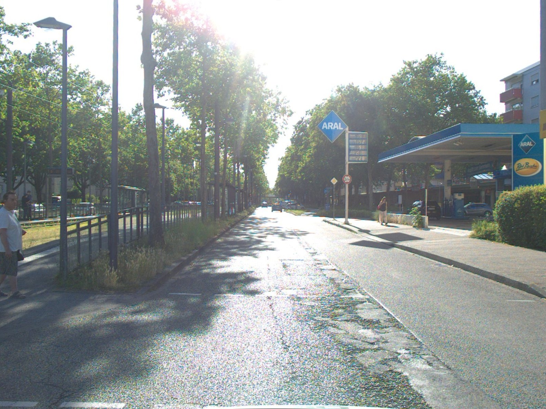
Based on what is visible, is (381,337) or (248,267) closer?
(381,337)

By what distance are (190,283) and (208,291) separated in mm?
941

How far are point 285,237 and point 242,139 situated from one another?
3631cm

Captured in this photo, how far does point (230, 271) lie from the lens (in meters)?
12.1

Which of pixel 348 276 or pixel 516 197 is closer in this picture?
pixel 348 276

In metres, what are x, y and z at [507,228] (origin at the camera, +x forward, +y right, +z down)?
(18.77, 8.00, 0.78)

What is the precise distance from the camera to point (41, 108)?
4079 centimetres

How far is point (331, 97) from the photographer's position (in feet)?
258

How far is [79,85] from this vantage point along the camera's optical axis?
1532 inches

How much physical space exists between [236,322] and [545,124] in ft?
39.1

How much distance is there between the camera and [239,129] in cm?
4869

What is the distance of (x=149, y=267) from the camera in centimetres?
1036

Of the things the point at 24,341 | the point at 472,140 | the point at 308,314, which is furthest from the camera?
the point at 472,140

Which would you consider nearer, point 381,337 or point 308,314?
point 381,337

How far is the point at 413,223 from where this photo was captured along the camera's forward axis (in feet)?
106

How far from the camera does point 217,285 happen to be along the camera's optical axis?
33.1ft

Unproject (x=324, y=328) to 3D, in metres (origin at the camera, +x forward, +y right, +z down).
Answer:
(6.79, 0.63, 1.45)

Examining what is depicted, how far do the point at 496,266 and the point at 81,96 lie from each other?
35702 mm

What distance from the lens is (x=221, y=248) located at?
58.1 ft

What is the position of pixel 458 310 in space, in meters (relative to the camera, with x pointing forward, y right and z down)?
(8.08, 2.72, 1.49)

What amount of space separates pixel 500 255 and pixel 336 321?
9069 millimetres

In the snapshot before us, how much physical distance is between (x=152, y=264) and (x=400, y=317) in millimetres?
4991

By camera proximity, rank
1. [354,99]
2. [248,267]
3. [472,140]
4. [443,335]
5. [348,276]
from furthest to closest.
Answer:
[354,99], [472,140], [248,267], [348,276], [443,335]
